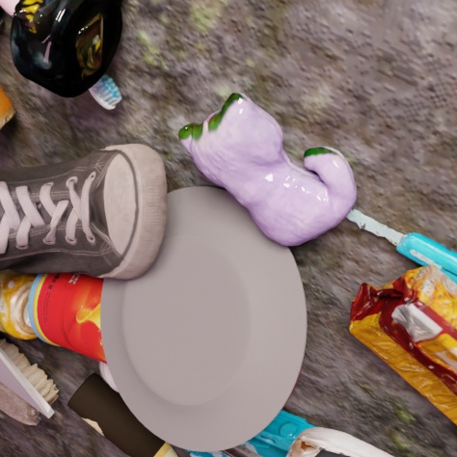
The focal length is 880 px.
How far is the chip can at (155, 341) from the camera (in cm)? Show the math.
Edge pixels: (29, 329), (305, 329)
Physical size parallel to the image plane ≈ 21.3 cm
Apparent size = 305 − 29 = 276 px
Distance = focal length × physical size ÷ apparent size = 880 × 21.3 ÷ 276 = 67.9 cm
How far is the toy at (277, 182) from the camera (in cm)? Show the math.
Edge pixels: (217, 110), (336, 226)
Physical size parallel to the image plane ≈ 9.5 cm
Apparent size = √((336 − 217)² + (226 − 110)²) = 166 px
Distance = focal length × physical size ÷ apparent size = 880 × 9.5 ÷ 166 = 50.4 cm
